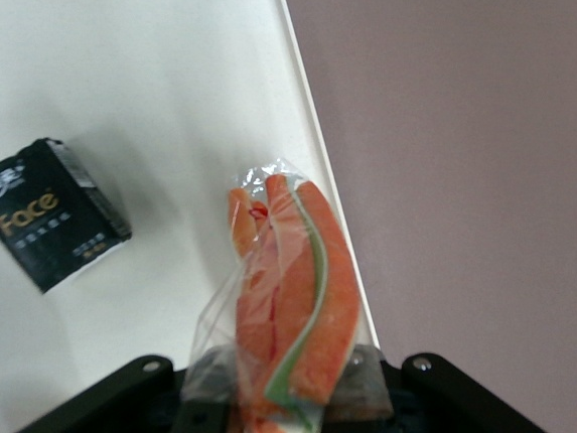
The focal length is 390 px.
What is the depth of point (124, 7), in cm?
25.2
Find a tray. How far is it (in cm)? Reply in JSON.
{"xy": [151, 81], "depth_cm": 25.6}
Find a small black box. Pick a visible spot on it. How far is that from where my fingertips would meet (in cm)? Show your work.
Where the fingertips would meet: at (302, 325), depth ~ 15.5 cm
Small black box: at (61, 213), depth ~ 21.5 cm
Ahead = object depth - fingertip depth = 21.5 - 15.5 = 6.0 cm
Right of the fingertips ~ -13.8 cm
Down from the fingertips ~ -4.1 cm
Total distance = sqrt(ahead**2 + right**2 + down**2) = sqrt(6.0**2 + (-13.8)**2 + (-4.1)**2) = 15.6 cm
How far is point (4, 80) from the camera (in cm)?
23.9
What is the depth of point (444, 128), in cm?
29.6
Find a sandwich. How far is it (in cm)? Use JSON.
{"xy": [292, 302], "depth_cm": 10.8}
